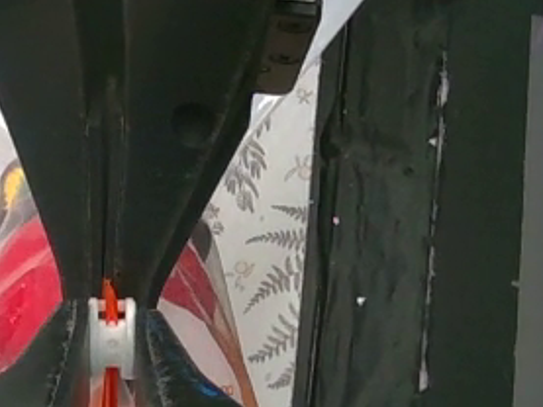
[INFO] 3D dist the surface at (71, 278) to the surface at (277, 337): 332 mm
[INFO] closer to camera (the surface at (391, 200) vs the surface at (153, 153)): the surface at (153, 153)
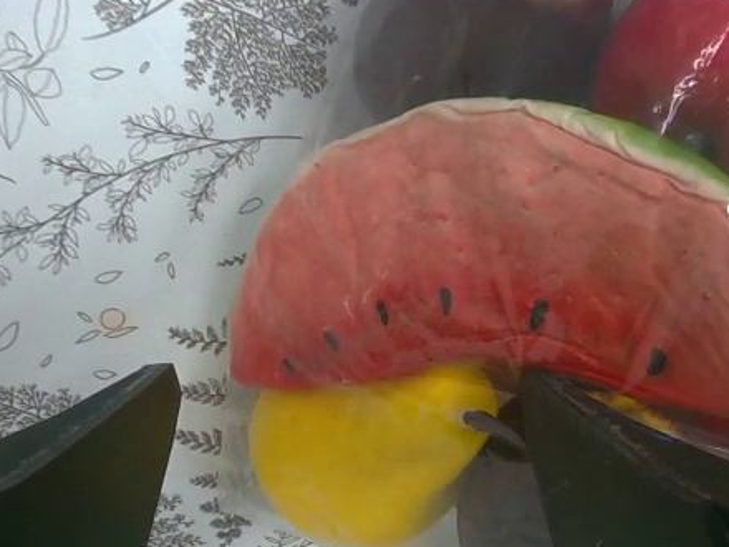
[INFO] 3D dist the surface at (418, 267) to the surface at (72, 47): 126 mm
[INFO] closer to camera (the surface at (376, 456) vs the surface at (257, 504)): the surface at (376, 456)
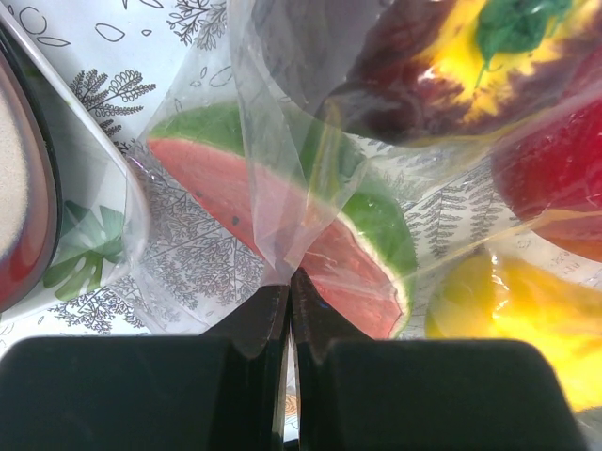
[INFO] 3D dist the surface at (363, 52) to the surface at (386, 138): 31 mm
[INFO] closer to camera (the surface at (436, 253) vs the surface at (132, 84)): the surface at (132, 84)
